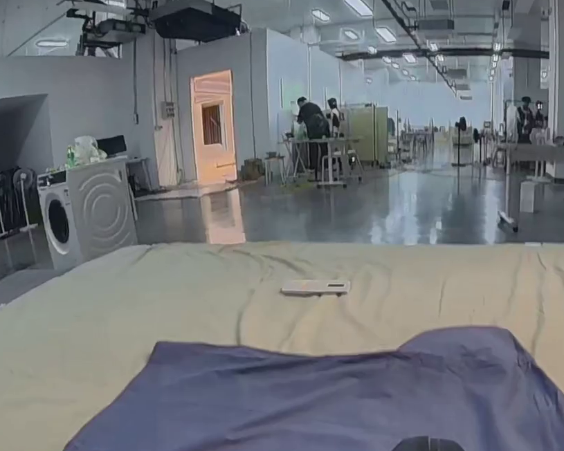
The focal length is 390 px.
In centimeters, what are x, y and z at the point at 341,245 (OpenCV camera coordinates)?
(18.5, 6.1, 123.1)

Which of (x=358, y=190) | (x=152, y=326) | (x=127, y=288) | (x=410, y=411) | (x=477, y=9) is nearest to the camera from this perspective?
(x=410, y=411)

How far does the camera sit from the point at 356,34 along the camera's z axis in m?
7.195

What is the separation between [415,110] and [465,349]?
6.950 meters

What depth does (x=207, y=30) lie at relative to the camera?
24.239 ft

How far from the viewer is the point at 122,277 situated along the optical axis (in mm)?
1237

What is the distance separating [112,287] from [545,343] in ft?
3.761

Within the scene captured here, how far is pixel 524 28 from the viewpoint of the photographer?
18.333 feet

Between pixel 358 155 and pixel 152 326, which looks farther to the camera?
pixel 358 155

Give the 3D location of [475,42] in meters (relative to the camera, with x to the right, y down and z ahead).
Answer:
(3.306, -3.587, 6.335)

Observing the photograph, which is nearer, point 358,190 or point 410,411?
point 410,411

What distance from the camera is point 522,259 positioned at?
907 mm

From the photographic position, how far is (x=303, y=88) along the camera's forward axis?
303.84 inches

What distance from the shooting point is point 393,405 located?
1.531 feet

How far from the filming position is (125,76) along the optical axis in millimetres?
7741

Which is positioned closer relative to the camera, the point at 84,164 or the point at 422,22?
the point at 84,164

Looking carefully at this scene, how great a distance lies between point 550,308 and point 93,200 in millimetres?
3007

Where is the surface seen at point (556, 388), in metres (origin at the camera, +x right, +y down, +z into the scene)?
(0.341, 0.210, 0.385)

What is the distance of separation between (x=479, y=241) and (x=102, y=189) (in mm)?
2926

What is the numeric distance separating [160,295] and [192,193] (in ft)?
20.427

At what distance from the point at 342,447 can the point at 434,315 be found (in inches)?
14.64

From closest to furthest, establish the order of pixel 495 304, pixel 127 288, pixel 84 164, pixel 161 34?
pixel 495 304 < pixel 127 288 < pixel 84 164 < pixel 161 34

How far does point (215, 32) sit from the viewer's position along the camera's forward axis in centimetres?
748.2
